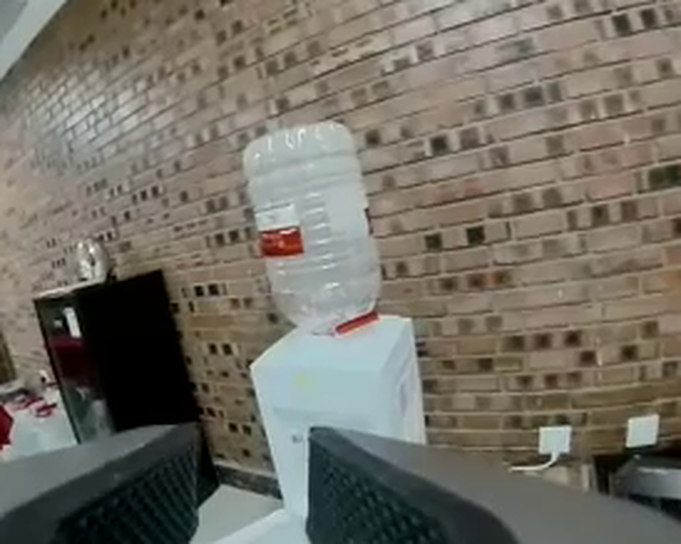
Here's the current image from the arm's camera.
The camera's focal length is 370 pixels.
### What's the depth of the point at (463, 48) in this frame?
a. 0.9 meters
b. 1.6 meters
a

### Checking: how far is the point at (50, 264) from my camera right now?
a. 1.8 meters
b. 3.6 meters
a

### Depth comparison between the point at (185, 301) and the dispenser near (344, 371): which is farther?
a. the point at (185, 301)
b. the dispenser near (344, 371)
a

